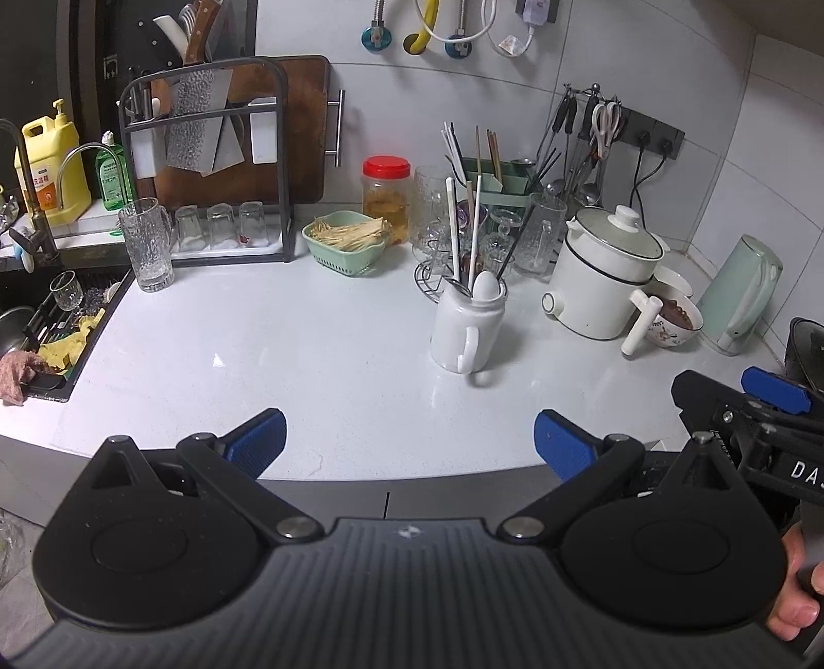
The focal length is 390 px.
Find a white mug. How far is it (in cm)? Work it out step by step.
Location: (467, 323)
Edges: (435, 320), (497, 332)
Size in pixels = √((497 − 435)² + (332 − 320)²) = 63 px
Real size ≈ 8.3 cm
Depth = focal length × real size / size in pixels = 390 × 8.3 / 63 = 51.4 cm
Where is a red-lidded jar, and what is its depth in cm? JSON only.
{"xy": [384, 173], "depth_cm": 67.0}
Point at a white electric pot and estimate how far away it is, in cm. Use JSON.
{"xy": [607, 256], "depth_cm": 51.6}
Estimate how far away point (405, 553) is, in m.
0.052
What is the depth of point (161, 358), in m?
0.485
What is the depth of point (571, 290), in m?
0.588
